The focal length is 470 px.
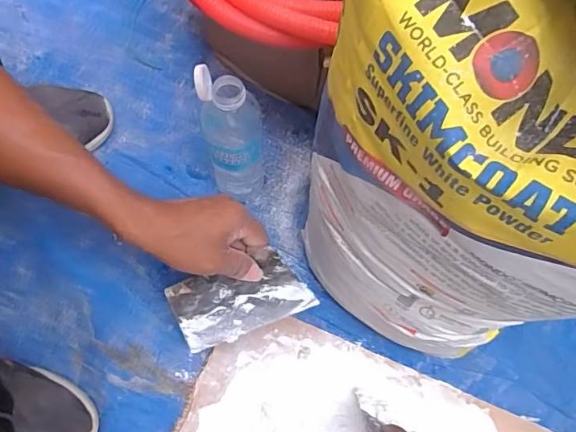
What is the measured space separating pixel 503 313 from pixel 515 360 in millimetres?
299

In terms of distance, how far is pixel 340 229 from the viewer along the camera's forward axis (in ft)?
1.334

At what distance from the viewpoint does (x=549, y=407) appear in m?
0.567

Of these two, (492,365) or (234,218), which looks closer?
(234,218)

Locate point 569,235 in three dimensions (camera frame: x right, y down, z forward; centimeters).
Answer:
(12.8, 0.9, 22.3)

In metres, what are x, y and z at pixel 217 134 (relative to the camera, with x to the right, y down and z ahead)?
(-0.071, -0.082, 0.468)

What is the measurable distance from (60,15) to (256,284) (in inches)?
21.26

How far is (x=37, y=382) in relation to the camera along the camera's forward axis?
49.6 centimetres

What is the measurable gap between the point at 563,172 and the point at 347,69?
0.428 ft

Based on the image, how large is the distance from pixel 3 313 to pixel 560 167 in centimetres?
59.7

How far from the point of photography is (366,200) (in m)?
0.335

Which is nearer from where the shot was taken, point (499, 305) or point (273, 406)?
point (499, 305)

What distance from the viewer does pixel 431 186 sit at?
26.1cm

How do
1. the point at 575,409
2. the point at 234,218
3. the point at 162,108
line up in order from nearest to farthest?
1. the point at 234,218
2. the point at 575,409
3. the point at 162,108

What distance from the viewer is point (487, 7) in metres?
0.222

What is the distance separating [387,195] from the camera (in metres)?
0.311

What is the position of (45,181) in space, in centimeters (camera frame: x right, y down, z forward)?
(-19.1, -2.7, 36.2)

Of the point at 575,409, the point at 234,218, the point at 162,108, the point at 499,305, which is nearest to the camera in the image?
the point at 499,305

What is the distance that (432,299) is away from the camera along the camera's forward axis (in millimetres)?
372

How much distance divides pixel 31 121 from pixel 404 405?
0.481m

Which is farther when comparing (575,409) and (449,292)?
(575,409)

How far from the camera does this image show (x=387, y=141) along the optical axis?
27.7 cm
